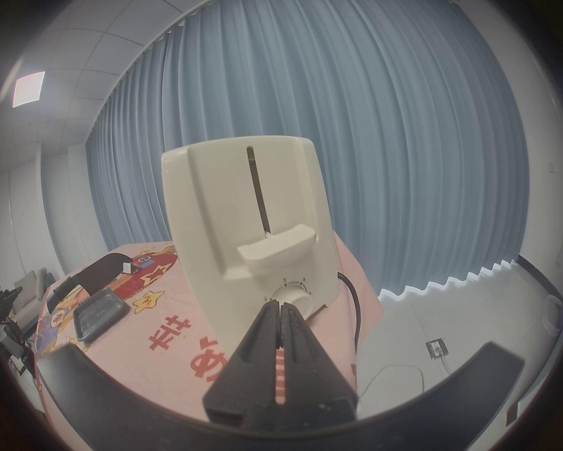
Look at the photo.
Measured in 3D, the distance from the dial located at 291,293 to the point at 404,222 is 38.4 inches.
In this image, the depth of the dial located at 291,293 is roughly 4.0 inches.
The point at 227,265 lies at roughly 3.4 inches from the camera.
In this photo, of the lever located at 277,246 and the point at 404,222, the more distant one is the point at 404,222.
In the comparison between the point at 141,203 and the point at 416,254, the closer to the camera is the point at 416,254.
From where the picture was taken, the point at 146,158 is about 40.5 inches away.
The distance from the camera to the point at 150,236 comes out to 52.5 inches.
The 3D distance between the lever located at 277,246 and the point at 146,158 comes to 65.4 inches.
